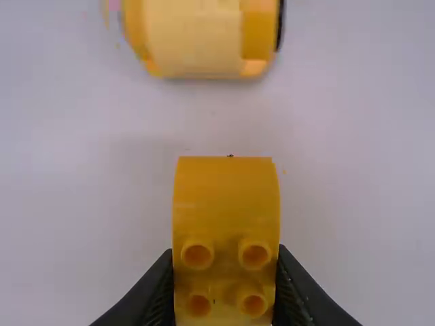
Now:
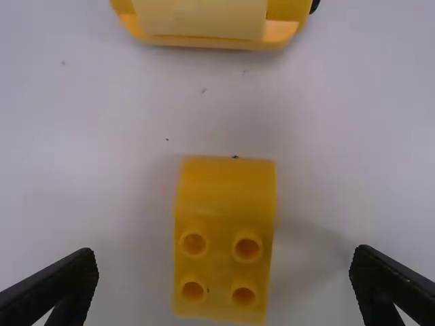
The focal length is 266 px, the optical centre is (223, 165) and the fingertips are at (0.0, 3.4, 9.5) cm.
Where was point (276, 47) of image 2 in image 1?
[255, 78]
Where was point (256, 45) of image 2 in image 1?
[239, 77]
